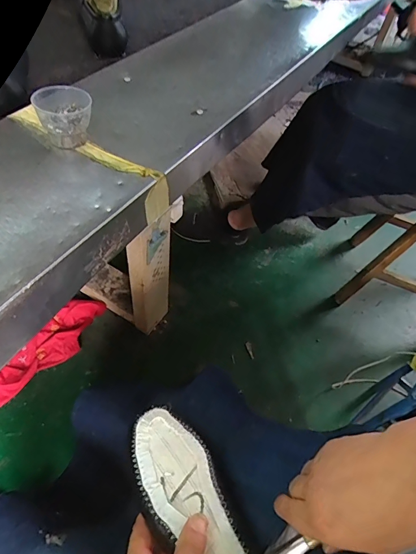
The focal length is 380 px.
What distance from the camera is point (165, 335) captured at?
1085mm

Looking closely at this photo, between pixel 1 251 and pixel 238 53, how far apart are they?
53.5 cm

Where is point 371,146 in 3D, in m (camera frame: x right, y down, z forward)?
(0.369, -0.295, 0.856)

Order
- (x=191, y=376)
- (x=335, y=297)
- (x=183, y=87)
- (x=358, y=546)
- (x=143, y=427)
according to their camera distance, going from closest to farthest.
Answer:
(x=358, y=546) → (x=143, y=427) → (x=183, y=87) → (x=191, y=376) → (x=335, y=297)

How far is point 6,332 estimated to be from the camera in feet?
1.077

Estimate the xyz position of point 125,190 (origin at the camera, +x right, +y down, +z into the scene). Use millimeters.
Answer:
(-91, -96, 420)

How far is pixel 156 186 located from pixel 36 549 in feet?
1.289

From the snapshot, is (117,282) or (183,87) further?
(117,282)

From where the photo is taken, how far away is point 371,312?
1181mm

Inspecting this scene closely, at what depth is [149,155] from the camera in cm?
46.4

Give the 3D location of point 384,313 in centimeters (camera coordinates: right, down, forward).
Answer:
(55.4, 11.6, 119.5)

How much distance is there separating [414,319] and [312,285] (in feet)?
1.186

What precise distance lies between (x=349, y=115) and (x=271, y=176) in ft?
0.859

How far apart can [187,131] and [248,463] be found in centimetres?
41.0

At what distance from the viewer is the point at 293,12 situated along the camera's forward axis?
31.23 inches

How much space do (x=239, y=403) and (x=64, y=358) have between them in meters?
0.669

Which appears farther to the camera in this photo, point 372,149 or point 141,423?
point 372,149

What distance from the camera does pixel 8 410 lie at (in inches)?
36.80

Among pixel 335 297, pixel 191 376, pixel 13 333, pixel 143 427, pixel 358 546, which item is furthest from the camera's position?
pixel 335 297

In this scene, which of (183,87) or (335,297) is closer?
(183,87)

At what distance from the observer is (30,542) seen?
376mm

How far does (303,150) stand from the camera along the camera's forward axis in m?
1.011

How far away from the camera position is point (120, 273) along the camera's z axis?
3.581ft
